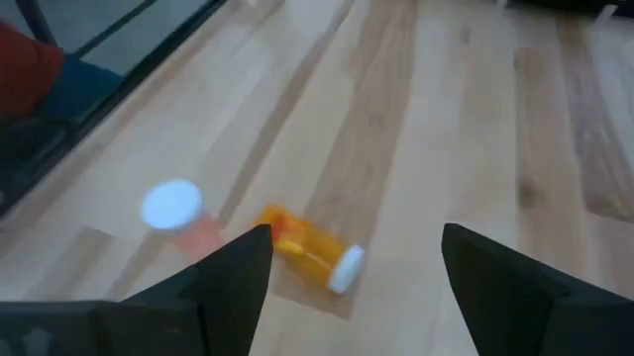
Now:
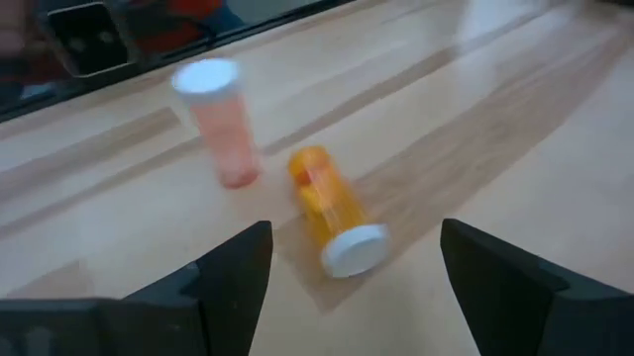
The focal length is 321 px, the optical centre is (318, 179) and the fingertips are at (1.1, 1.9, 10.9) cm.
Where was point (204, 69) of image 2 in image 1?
[164, 198]
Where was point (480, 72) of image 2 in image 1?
[335, 77]
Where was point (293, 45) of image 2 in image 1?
[155, 116]
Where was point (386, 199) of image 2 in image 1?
[334, 216]
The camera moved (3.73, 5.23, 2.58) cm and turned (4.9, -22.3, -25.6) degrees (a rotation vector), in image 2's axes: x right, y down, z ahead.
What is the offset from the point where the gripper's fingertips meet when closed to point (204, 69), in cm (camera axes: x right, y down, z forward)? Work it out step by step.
Match in image 1: (164, 198)
Lens distortion: small
Without the rotation = (164, 198) rotated by (-4.9, 22.3, 25.6) degrees = (296, 186)
Disparity in y = 186 - 69 = 117 px
Pixels from centre = 186 - 179 = 7 px
Depth = (focal length * move down - pixels from centre * move ahead) / disparity = (321 * 5.23 - 7 * 2.58) / 117 = (1678.83 - 18.06) / 117 = 1660.77 / 117 = 14.2 cm
Right of the camera = (x - centre x) * depth / focal length = (204 - 318) * 14.2 / 321 = -5.0 cm
Down from the camera = (y - centre y) * depth / focal length = (69 - 179) * 14.2 / 321 = -4.9 cm
Offset = (right, down, depth) - fingertips = (-5.0, -4.9, 14.2) - (1.1, 1.9, 10.9) = (-6.1, -6.8, 3.3) cm
Between the fingers? no
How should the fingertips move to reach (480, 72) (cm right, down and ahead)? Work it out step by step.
Match in image 1: (335, 77)
Lens distortion: small
Without the rotation = (335, 77) rotated by (-4.9, 22.3, 25.6) degrees = (507, 144)
Disparity in y = 144 - 72 = 72 px
Pixels from centre = 144 - 179 = -35 px
Depth = (focal length * move down - pixels from centre * move ahead) / disparity = (321 * 5.23 - (-35) * 2.58) / 72 = (1678.83 - (-90.3)) / 72 = 1769.13 / 72 = 24.6 cm
Right of the camera ~ 12.6 cm
Down from the camera ~ -8.3 cm
Offset = (right, down, depth) - fingertips = (12.6, -8.3, 24.6) - (1.1, 1.9, 10.9) = (11.5, -10.2, 13.7) cm
Between the fingers? no
